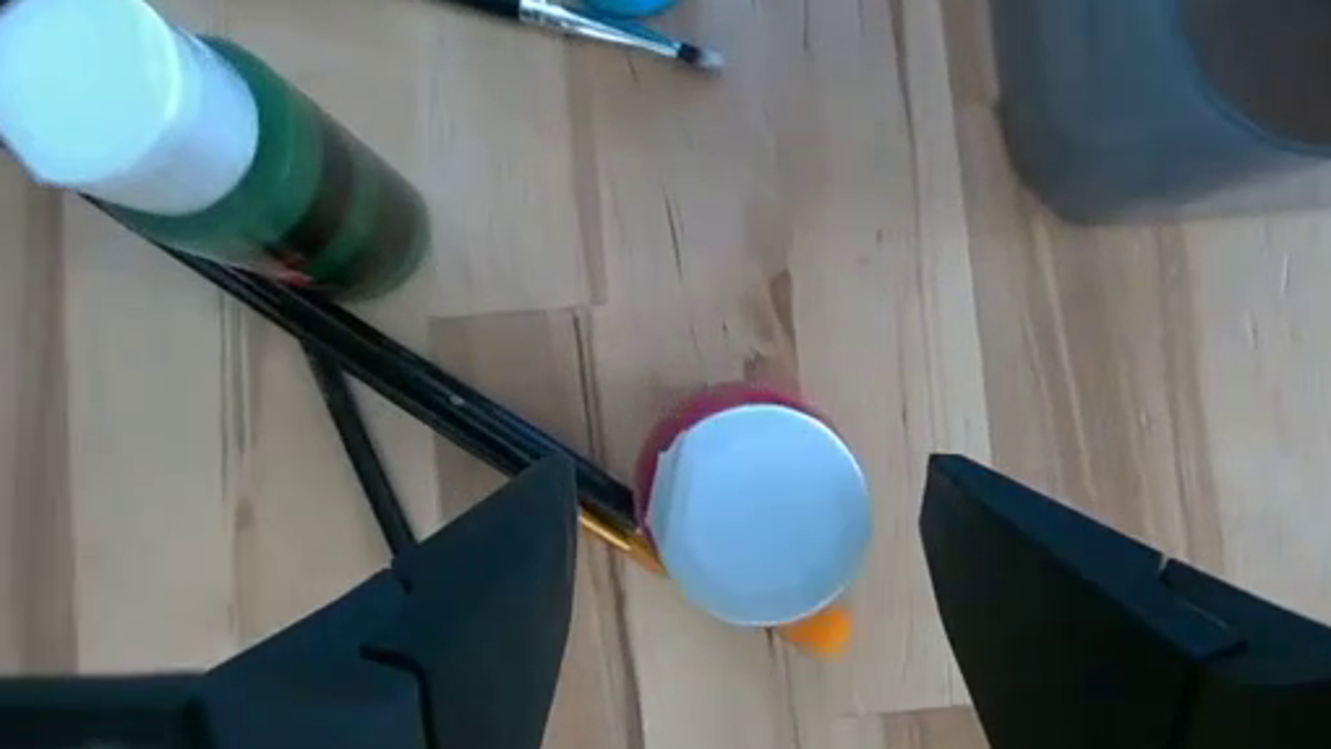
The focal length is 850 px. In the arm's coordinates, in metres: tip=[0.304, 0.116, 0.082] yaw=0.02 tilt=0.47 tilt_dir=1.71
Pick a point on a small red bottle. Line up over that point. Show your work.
Small red bottle: pixel (750, 504)
Spot straight below the gripper: (764, 481)
Offset right in the image: about -0.002 m
Offset up in the image: about -0.002 m
Image right, in the arm's axes = (cos(yaw), sin(yaw)) = (cos(0.02), sin(0.02)) = (1.000, 0.020)
Image up, in the arm's axes = (-sin(yaw), cos(yaw)) = (-0.020, 1.000)
Move = offset right * image right + offset up * image up = -0.002 * (1.000, 0.020) + (-0.002) * (-0.020, 1.000) = (-0.002, -0.002) m
Goal = tip + move = (0.304, 0.116) + (-0.002, -0.002) = (0.302, 0.114) m
Distance to move = sqrt((-0.002)^2 + (-0.002)^2) = 0.003 m
Lined up before moving (within 0.02 m)? 0.003 < 0.02, so yes
